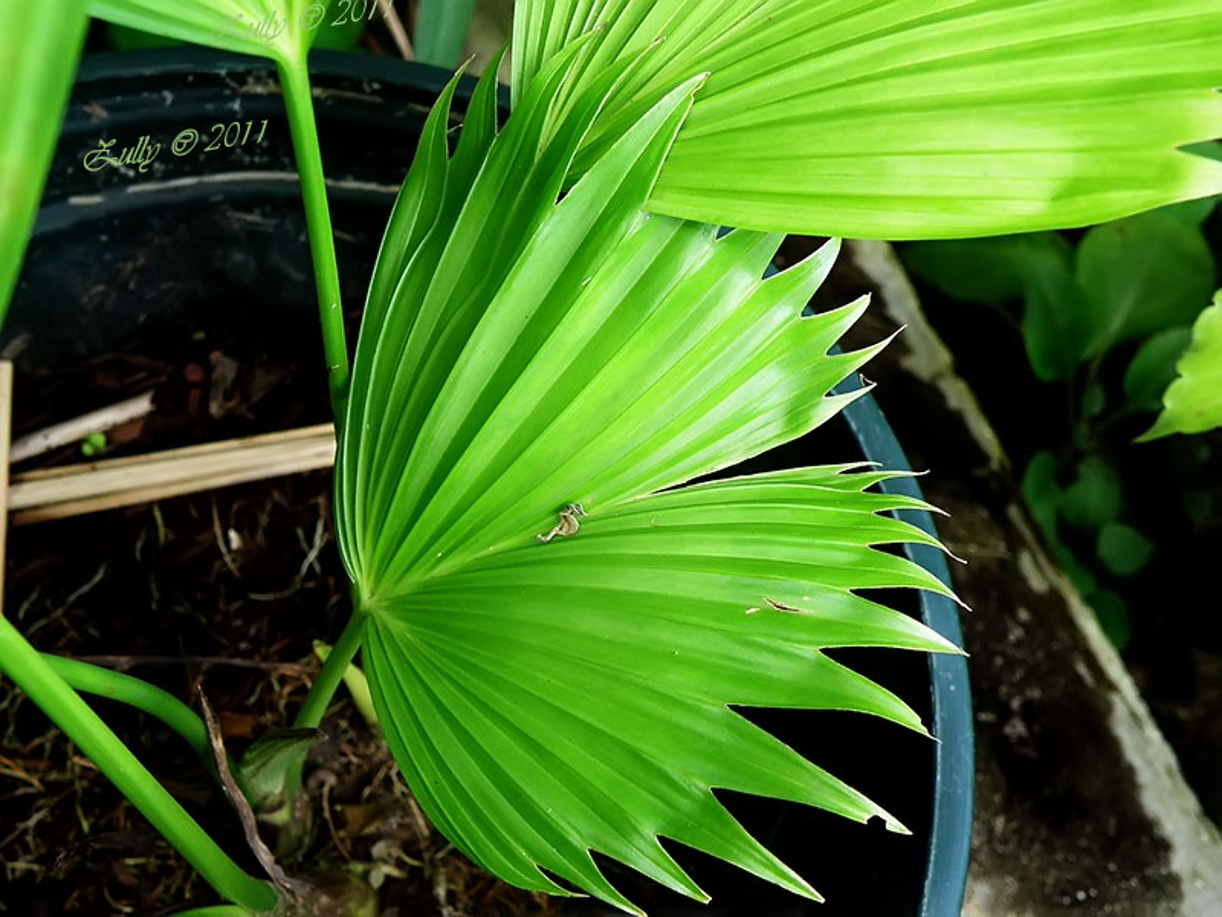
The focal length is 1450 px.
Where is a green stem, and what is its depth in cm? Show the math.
Location: (316, 225)
Edges: (292, 60), (341, 424)
Span in pixels = sqrt((341 - 292)**2 + (424 - 60)**2) = 367 px
Physical span ~ 9.7 cm
Depth = focal length * physical span / span in pixels = 1450 * 9.7 / 367 = 38.3 cm
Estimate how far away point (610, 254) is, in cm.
35.8
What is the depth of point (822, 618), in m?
0.35
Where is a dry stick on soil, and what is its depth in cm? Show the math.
Location: (167, 473)
Edges: (8, 503), (332, 445)
Span in pixels = sqrt((332 - 8)**2 + (503 - 445)**2) = 329 px
Physical span ~ 11.8 cm
Depth = focal length * physical span / span in pixels = 1450 * 11.8 / 329 = 52.0 cm
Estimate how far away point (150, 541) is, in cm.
52.8
